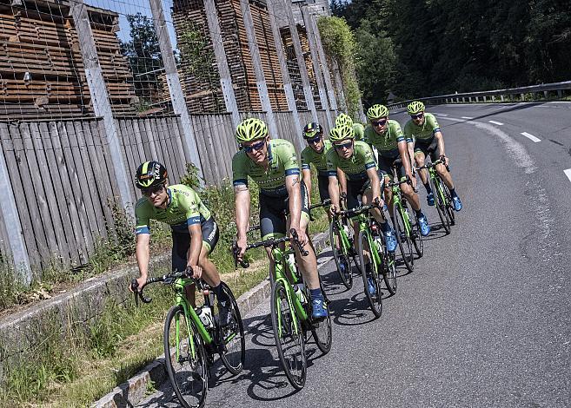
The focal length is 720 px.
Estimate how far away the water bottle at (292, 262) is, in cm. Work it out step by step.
Edges: (289, 254), (294, 273)
Actual span ≈ 18.4 cm
Apparent span = √((294 − 289)² + (273 − 254)²) = 20 px
Distance from the camera = focal length × actual span / apparent span = 720 × 18.4 / 20 = 662.4 cm
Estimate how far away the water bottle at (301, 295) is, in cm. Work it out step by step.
Edges: (295, 283), (304, 304)
Actual span ≈ 20.0 cm
Apparent span = √((304 − 295)² + (304 − 283)²) = 23 px
Distance from the camera = focal length × actual span / apparent span = 720 × 20.0 / 23 = 626.1 cm
